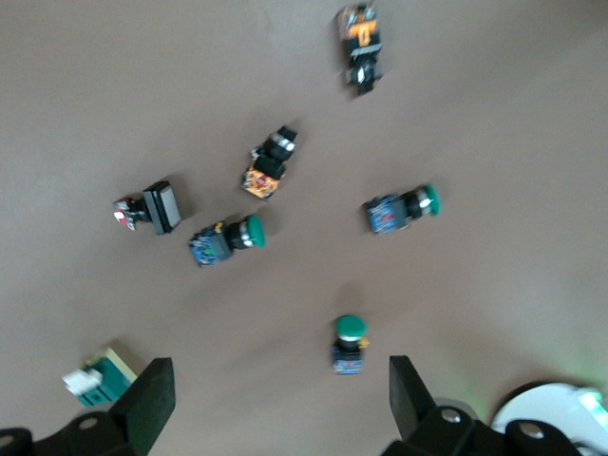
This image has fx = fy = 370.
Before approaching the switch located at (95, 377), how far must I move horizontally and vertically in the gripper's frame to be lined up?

left by 23.5cm, down by 14.5cm

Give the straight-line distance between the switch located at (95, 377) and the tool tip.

roughly 37.5cm

